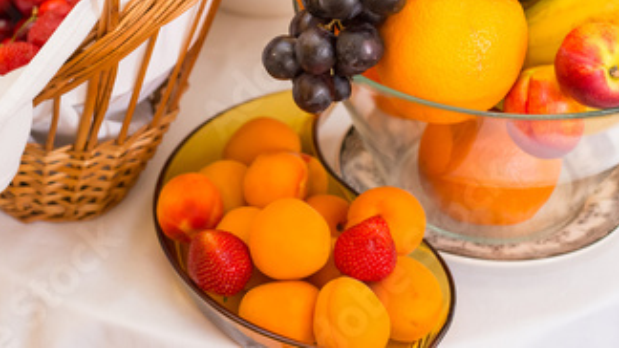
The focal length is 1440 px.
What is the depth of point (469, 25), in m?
0.702
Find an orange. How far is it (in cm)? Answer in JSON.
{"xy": [453, 46], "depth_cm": 69.9}
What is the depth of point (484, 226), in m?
0.787
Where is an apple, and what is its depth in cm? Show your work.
Pixel: (543, 102)
Opposite edges: (526, 69), (558, 157)
Apparent size = √((558 - 526)² + (157 - 69)²) = 94 px
Real size ≈ 4.7 cm
Depth = focal length · real size / apparent size = 1440 · 4.7 / 94 = 72.0 cm
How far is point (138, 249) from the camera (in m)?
0.792
